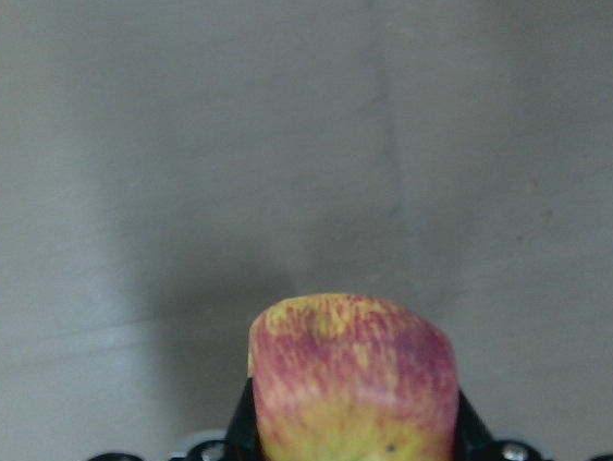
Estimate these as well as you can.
The photo places the apple seen at (353, 385) at a depth of 5 in.
The photo places the surface at (391, 211) at a depth of 7 in.
The photo places the surface at (206, 221) at a depth of 8 in.
The photo places the surface at (114, 177) at a depth of 8 in.
